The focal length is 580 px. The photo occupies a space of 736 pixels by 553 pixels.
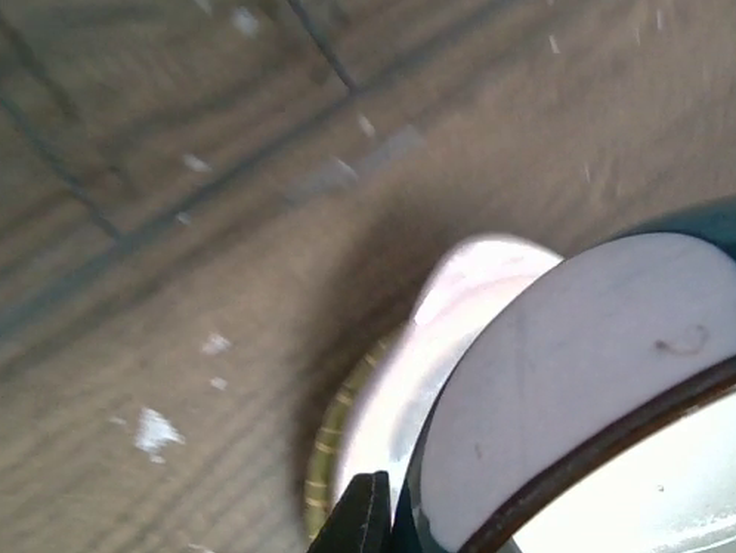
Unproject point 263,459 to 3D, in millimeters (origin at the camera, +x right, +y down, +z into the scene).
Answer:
(-45, 79, 253)

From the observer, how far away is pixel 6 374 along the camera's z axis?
0.227m

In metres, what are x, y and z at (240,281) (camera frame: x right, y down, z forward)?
(-0.054, 0.002, 0.250)

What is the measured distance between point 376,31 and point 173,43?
87 mm

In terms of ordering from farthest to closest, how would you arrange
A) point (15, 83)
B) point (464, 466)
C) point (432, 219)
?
point (432, 219) → point (15, 83) → point (464, 466)

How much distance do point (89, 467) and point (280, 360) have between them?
85mm

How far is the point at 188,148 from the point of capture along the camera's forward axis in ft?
0.801

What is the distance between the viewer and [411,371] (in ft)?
0.733

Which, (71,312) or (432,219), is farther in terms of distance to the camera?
(432,219)

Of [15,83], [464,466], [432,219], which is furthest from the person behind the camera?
[432,219]

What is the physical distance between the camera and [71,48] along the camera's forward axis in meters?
0.233

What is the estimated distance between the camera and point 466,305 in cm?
22.6

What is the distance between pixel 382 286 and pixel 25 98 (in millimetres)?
158

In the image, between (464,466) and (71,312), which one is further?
(71,312)

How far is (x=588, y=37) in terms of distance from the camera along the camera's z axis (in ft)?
0.965

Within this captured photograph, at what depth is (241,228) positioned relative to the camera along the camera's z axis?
25.0cm

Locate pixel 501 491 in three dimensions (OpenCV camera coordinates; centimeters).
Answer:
(1.4, 2.2, 5.9)

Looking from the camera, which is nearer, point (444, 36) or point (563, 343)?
point (563, 343)

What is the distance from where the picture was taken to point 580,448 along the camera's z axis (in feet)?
0.177

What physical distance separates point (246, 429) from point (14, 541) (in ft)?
0.310

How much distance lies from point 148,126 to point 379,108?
98 millimetres

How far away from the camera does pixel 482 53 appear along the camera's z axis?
0.278 m

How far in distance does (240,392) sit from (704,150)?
0.281 meters
